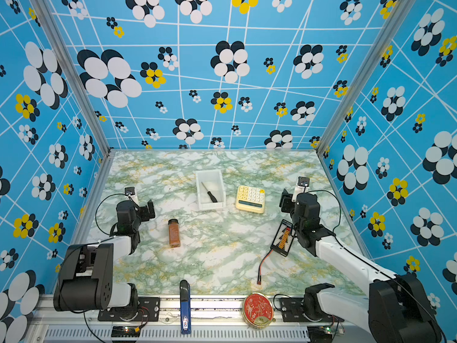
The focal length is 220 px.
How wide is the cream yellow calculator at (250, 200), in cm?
12.7
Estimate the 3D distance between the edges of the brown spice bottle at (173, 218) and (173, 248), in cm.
11.8
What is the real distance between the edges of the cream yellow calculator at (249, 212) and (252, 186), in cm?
12.1
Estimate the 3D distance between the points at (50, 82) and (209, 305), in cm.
98.2
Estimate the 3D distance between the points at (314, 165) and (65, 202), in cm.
118.0
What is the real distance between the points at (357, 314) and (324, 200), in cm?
59.1
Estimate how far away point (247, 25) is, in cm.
80.7
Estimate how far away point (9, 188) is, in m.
0.65
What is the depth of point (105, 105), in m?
1.06
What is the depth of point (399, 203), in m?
0.77
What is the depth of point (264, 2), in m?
0.76
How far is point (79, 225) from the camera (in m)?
1.00
